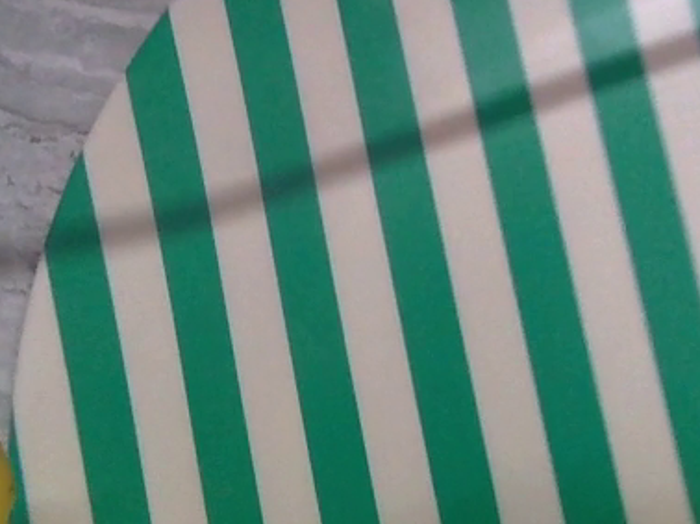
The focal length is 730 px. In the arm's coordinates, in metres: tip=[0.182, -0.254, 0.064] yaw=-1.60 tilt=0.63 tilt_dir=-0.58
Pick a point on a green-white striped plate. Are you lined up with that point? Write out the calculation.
Green-white striped plate: pixel (513, 184)
Going straight down, the gripper lands at: (283, 408)
Offset right in the picture ≈ 0.038 m
Offset up in the picture ≈ 0.041 m
Picture right, in the arm's axes = (cos(yaw), sin(yaw)) = (cos(-1.60), sin(-1.60)) = (-0.029, -1.000)
Picture up, in the arm's axes = (-sin(yaw), cos(yaw)) = (1.000, -0.029)
Move = offset right × picture right + offset up × picture up = 0.038 × (-0.029, -1.000) + 0.041 × (1.000, -0.029) = (0.040, -0.039) m
Goal = tip + move = (0.182, -0.254) + (0.040, -0.039) = (0.222, -0.293) m
Length of the move = √(0.040² + (-0.039)²) = 0.056 m
Lined up (within 0.02 m)? 0.056 ≥ 0.02, so no
